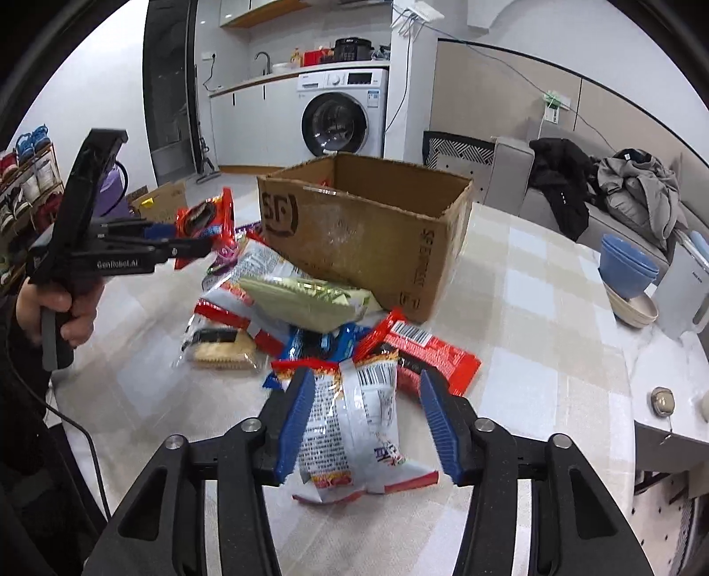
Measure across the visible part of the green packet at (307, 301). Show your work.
Actual size ≈ 3.4 cm
Opposite edges: (302, 328), (313, 279)
Apparent size = √((313 - 302)² + (328 - 279)²) = 50 px
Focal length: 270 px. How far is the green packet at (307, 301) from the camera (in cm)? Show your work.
Distance = focal length · actual size / apparent size = 270 · 3.4 / 50 = 18.4 cm
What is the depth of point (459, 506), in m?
0.140
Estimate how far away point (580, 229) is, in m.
0.998
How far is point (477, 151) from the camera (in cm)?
162.3
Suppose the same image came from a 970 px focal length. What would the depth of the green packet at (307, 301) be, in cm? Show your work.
Distance = focal length · actual size / apparent size = 970 · 3.4 / 50 = 66.0 cm
